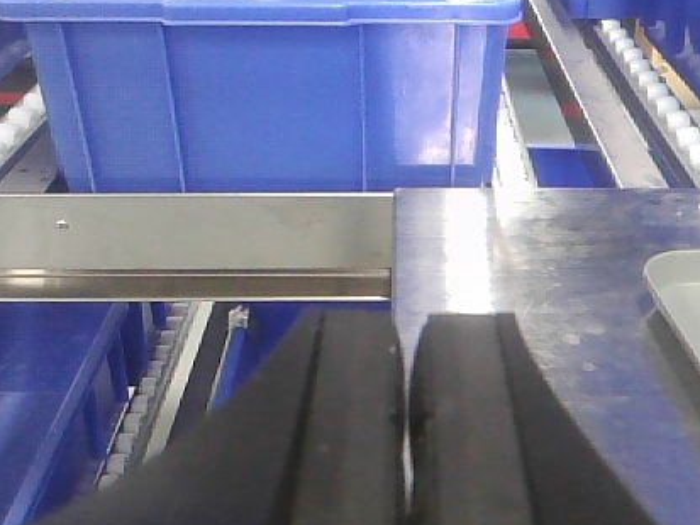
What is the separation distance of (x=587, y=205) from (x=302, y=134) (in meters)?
0.205

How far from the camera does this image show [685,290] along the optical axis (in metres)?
0.441

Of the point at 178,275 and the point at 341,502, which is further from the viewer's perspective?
the point at 178,275

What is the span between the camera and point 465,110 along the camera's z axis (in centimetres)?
58.8

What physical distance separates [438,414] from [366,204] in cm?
51.6

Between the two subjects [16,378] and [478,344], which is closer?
[478,344]

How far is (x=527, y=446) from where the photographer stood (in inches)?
3.61

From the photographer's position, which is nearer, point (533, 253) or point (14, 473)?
point (533, 253)

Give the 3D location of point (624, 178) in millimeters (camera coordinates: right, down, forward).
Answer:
(205, -62, 619)

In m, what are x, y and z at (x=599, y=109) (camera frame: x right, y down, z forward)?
(0.219, -0.134, 0.721)

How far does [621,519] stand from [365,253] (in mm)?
546

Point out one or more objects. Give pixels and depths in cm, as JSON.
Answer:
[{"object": "roller tracks", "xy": [660, 90], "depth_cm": 82.9}, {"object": "shelf", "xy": [119, 234], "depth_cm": 63.9}]

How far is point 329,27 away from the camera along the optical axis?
0.549m

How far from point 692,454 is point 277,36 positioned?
363 millimetres

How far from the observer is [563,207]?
0.545m

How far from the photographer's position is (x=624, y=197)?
0.558 metres

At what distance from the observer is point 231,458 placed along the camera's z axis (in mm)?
86

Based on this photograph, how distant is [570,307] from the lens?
43.6 cm
